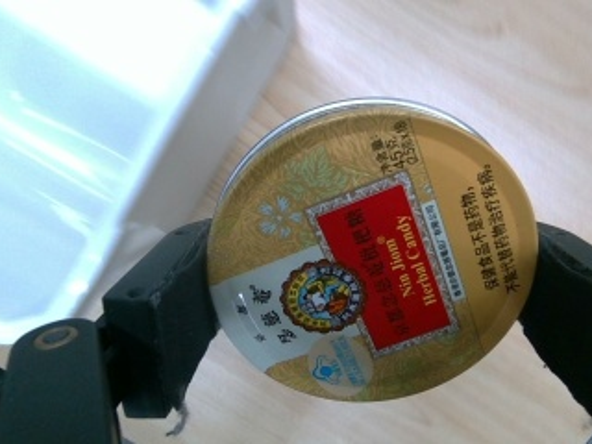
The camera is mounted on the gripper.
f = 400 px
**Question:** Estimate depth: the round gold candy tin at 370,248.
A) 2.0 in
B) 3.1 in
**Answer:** B)

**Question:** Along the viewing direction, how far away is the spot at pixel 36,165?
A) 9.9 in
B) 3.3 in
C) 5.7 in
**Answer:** A)

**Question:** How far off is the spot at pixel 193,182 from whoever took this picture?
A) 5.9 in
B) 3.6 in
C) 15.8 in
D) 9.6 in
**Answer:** D)

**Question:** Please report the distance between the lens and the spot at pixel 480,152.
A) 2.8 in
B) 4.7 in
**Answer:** A)

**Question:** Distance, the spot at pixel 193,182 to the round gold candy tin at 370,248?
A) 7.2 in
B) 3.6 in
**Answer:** A)

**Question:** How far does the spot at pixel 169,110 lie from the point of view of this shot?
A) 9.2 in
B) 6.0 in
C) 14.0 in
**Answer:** A)

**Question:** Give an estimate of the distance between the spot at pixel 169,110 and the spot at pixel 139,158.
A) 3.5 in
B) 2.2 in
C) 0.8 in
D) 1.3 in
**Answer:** D)

